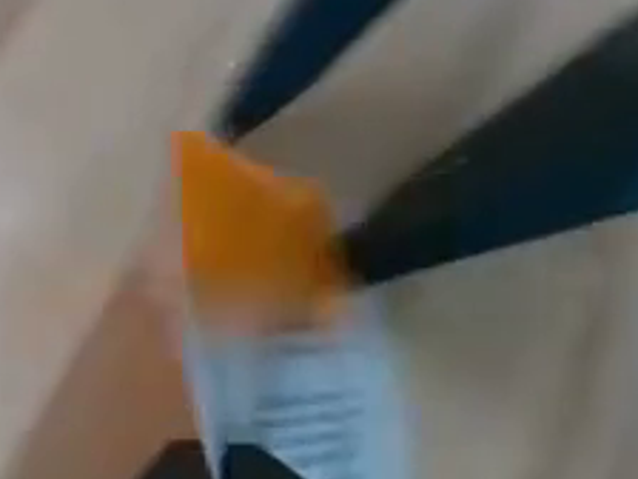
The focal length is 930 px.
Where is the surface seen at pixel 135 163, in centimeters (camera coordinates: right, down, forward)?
(-2.6, -1.0, 12.7)

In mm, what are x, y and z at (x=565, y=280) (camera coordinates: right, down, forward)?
(42, 8, 172)

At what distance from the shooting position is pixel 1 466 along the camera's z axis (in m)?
0.107

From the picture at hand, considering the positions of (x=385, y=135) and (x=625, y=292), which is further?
(x=625, y=292)

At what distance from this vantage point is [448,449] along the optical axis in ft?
0.489

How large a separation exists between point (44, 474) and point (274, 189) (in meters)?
0.054

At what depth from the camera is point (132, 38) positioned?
13.2 cm

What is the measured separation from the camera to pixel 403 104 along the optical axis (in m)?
0.159

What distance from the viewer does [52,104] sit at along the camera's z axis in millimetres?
122

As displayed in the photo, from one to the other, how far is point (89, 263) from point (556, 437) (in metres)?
0.088

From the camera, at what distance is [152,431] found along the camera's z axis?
4.72 inches

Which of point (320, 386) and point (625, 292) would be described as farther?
point (625, 292)

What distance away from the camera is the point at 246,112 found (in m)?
0.134

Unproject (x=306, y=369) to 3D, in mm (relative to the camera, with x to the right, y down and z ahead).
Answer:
(-2, 19, 136)

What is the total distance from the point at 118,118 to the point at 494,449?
0.080m

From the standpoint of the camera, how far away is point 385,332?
0.481 feet

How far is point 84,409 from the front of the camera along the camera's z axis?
115mm

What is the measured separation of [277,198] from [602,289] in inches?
2.74

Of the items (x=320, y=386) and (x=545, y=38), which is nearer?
(x=320, y=386)

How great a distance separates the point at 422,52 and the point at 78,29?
0.203 feet

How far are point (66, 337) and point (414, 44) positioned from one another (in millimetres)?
81
